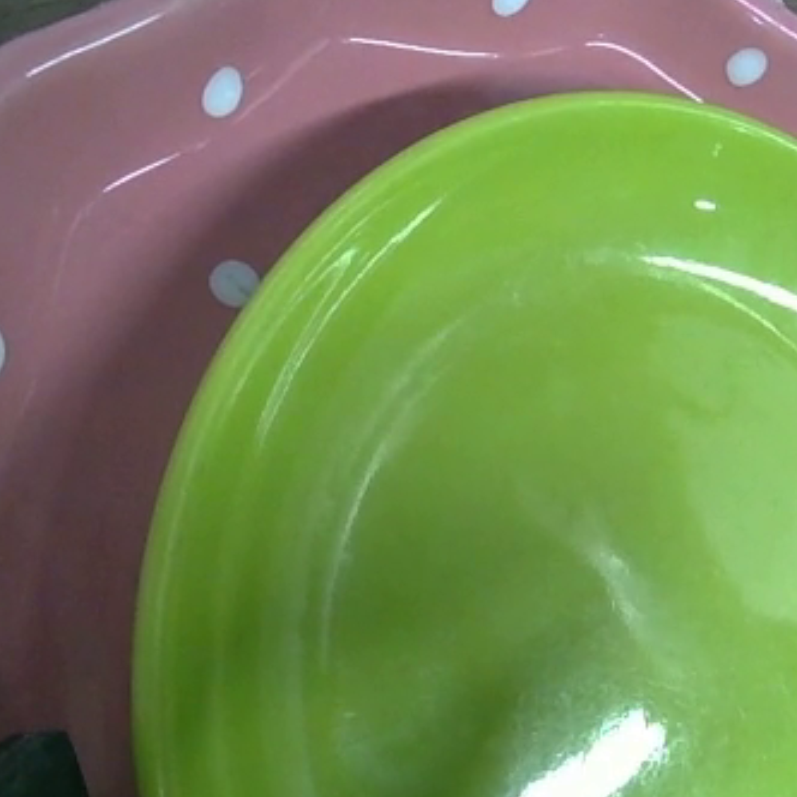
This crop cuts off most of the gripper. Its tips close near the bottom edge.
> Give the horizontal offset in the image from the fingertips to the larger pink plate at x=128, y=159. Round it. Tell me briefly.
0.04 meters left.
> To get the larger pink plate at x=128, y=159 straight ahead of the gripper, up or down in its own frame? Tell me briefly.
Go up.
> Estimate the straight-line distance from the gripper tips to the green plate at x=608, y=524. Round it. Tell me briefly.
My estimate: 0.04 meters.
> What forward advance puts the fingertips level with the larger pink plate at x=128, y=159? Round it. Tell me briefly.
Something like 0.04 meters.
